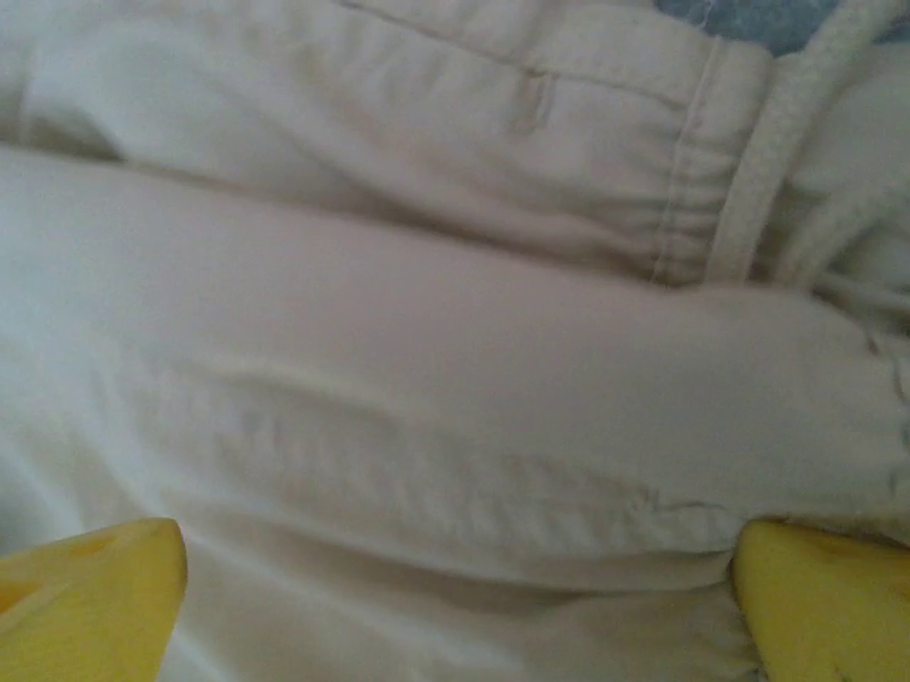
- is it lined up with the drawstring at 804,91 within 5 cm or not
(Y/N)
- N
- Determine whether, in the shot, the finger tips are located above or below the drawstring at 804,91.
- below
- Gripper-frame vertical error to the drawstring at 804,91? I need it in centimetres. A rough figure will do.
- up 7 cm
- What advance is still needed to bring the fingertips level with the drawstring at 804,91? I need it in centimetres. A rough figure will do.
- 2 cm
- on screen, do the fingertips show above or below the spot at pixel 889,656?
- above
